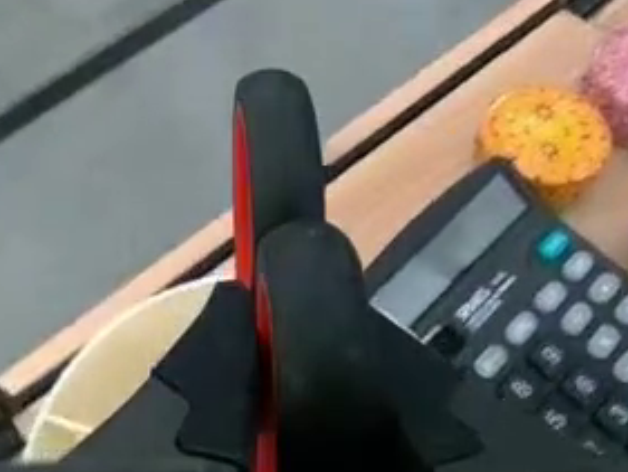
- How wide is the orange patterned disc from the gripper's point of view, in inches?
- 2.6 inches.
